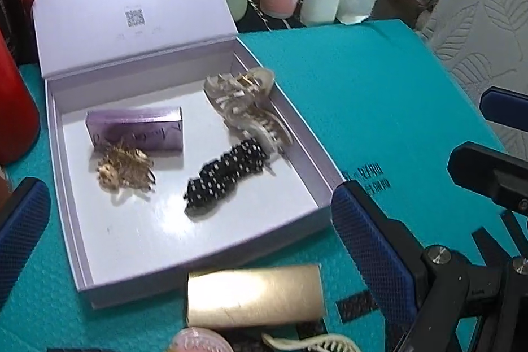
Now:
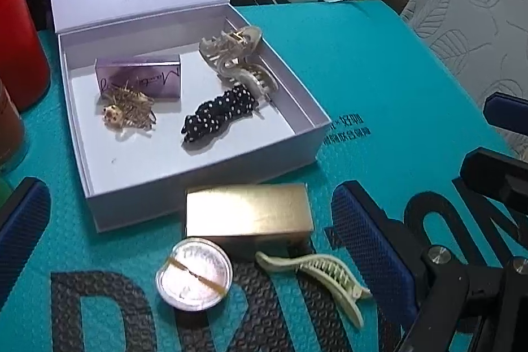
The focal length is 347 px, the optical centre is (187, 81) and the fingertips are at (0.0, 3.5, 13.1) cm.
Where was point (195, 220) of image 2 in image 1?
[197, 307]
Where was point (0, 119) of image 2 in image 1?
out of view
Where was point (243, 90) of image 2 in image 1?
[253, 145]
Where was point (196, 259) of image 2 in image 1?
out of view
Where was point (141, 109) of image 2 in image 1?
[138, 169]
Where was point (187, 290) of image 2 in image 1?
out of view
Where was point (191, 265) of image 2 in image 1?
out of view
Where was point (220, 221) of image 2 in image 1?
[224, 307]
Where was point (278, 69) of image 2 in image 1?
[292, 119]
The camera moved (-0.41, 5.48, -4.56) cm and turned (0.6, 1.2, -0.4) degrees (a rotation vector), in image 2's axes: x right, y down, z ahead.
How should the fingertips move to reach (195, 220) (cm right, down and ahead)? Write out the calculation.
Match in image 1: (197, 307)
Lens distortion: too large to triangulate
Estimated depth: about 24.4 cm
Right of the camera: about 0.6 cm
Down from the camera: about 10.3 cm
From the fingertips = (right, down, depth) - fingertips = (0.6, 10.3, 24.4) - (0.0, 3.5, 13.1) = (0.6, 6.8, 11.3) cm
If I closed now, would that point be between the fingertips? no
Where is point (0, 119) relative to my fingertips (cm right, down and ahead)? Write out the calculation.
Match in image 1: out of view, so can't triangulate
Estimated depth: about 28.1 cm
Right of the camera: about -17.0 cm
Down from the camera: about 3.5 cm
From the fingertips = (right, down, depth) - fingertips = (-17.0, 3.5, 28.1) - (0.0, 3.5, 13.1) = (-17.0, 0.0, 15.0) cm
If I closed now, would that point be between the fingertips? no
